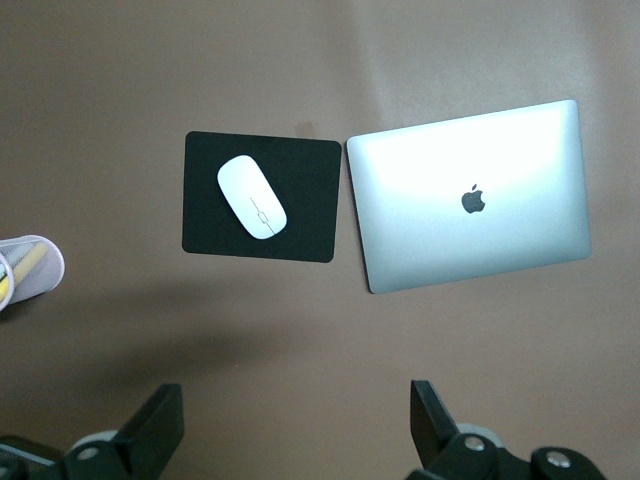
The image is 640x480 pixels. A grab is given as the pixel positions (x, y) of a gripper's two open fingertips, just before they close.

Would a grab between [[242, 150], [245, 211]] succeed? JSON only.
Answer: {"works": false, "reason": "finger_hits_object"}

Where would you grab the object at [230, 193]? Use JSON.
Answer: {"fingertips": [[229, 212], [278, 182]]}

